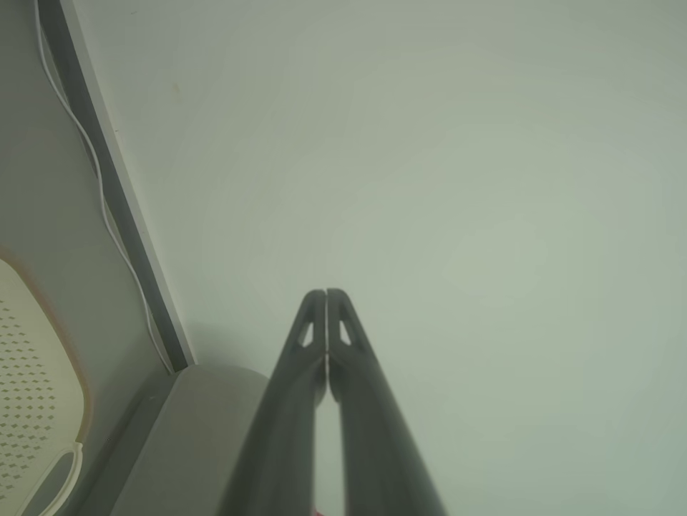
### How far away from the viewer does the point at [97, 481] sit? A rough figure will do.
0.62 m, roughly.

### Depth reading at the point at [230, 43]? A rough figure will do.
About 0.62 m from the camera.

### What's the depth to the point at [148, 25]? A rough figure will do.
I'd say 0.61 m.

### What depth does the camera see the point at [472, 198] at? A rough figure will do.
Approximately 0.73 m.

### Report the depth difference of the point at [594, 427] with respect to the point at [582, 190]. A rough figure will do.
Around 0.28 m, I think.

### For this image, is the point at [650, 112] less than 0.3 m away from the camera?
No.

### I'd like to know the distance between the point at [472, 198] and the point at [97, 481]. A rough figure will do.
Approximately 0.94 m.

